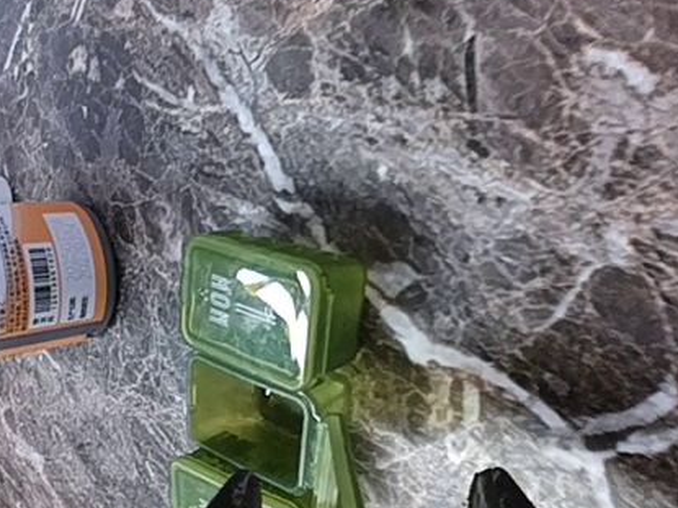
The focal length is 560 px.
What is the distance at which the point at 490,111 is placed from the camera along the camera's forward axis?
111 millimetres

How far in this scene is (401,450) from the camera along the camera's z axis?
131 millimetres

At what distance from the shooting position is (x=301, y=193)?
0.140m

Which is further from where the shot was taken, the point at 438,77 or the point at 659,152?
the point at 438,77

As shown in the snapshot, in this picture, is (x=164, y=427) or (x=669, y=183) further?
(x=164, y=427)

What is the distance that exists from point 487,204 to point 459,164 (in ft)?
0.035

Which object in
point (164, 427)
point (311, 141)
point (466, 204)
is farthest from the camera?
point (164, 427)

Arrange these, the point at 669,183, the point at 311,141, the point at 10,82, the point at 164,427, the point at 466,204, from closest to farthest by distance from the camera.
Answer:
the point at 669,183, the point at 466,204, the point at 311,141, the point at 164,427, the point at 10,82

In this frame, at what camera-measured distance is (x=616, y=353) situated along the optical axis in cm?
10.1

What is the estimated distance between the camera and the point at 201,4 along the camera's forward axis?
154mm

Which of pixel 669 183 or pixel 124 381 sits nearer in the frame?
pixel 669 183

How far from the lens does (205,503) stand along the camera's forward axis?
13.4cm

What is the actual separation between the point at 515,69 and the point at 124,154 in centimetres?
13.2

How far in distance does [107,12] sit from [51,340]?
120mm

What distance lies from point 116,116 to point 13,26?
118 mm

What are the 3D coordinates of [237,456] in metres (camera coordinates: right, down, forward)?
(-0.026, 0.052, 0.136)

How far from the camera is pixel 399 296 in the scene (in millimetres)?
127

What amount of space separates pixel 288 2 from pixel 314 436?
10.7cm

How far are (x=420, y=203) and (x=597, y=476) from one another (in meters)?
0.072

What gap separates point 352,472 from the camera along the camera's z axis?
117 millimetres

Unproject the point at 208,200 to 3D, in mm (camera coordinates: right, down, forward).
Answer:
(-38, -15, 159)

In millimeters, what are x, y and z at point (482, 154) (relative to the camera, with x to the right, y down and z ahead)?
(30, -21, 113)

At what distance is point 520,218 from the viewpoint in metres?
0.110
